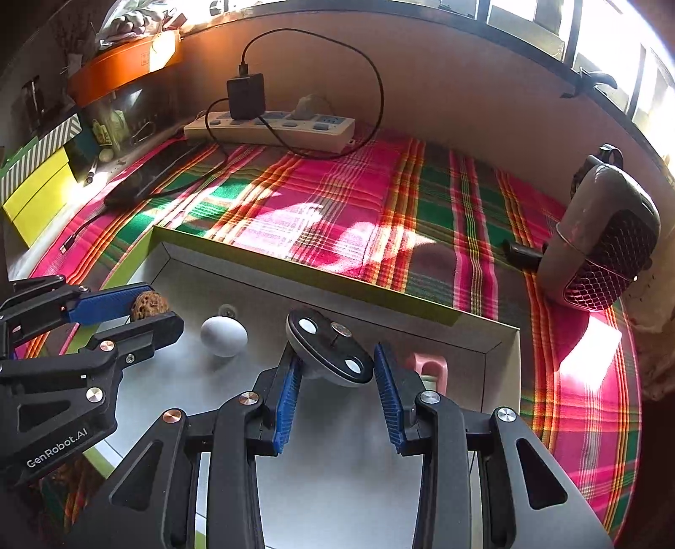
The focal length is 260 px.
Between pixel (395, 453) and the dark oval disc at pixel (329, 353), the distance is 7 cm.
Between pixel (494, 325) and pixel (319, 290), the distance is 10 cm.
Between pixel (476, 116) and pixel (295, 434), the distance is 42 cm.
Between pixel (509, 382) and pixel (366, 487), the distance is 9 cm.
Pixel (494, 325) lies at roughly 12 cm from the camera.
